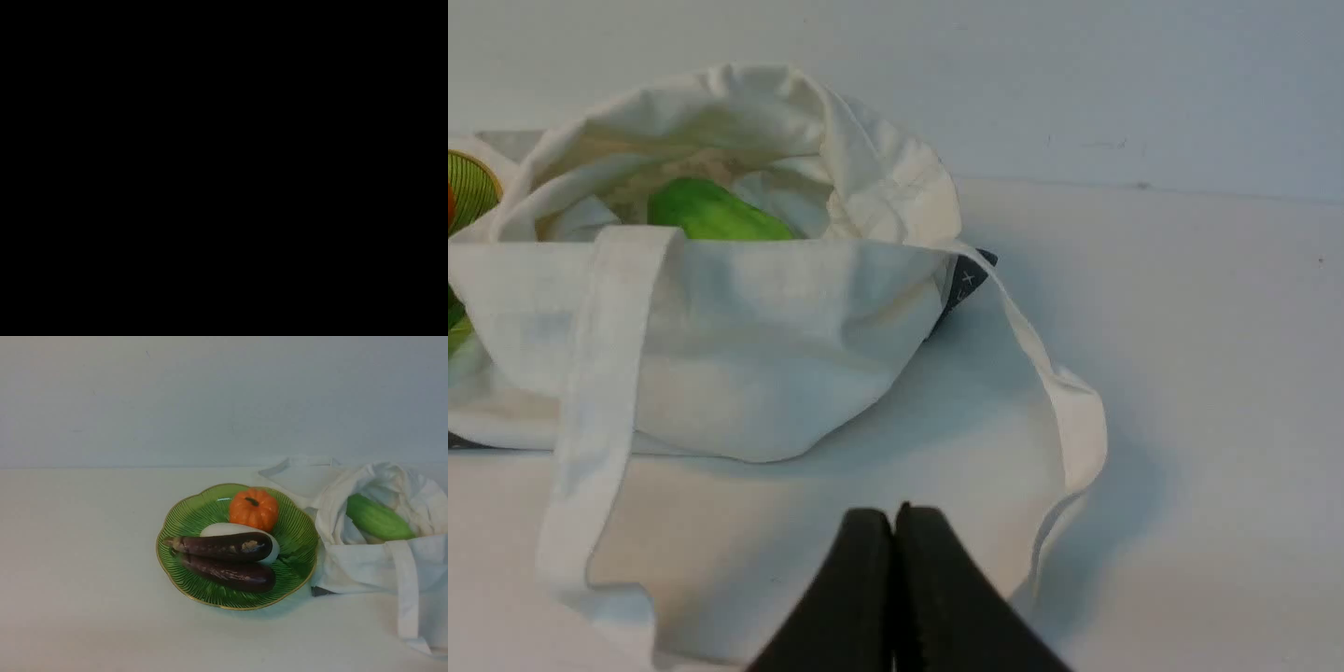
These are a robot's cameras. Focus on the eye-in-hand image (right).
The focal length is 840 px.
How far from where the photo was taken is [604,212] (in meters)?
0.363

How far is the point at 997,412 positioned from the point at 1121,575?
9.0cm

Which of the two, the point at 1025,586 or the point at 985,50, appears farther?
the point at 985,50

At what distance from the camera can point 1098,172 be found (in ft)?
1.861

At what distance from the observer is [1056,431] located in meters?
0.361

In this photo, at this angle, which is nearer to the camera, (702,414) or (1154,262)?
(702,414)

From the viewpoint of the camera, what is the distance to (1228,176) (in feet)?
1.868

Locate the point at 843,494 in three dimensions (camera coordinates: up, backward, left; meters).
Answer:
(-0.059, -0.316, 0.020)

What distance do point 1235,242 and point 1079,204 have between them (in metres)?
0.094

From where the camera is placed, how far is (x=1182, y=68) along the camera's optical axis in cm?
52.4

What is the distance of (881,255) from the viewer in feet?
1.029

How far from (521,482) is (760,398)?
0.303 ft

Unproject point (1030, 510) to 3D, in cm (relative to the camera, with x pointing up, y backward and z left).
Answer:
(-6.5, -32.1, -5.0)

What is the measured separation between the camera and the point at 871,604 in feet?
0.292

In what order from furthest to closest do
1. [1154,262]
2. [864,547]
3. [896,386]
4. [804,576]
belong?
1. [1154,262]
2. [896,386]
3. [804,576]
4. [864,547]

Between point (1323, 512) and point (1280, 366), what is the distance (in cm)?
9.8

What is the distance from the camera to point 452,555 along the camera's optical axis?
273 millimetres

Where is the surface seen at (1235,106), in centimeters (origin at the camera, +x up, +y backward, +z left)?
(14.2, -54.0, -21.0)

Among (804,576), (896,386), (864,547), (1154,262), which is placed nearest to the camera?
(864,547)

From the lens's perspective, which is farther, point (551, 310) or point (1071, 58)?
point (1071, 58)

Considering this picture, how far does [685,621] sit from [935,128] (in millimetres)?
374

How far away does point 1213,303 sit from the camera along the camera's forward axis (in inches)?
18.14

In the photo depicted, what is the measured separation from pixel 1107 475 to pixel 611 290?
202mm
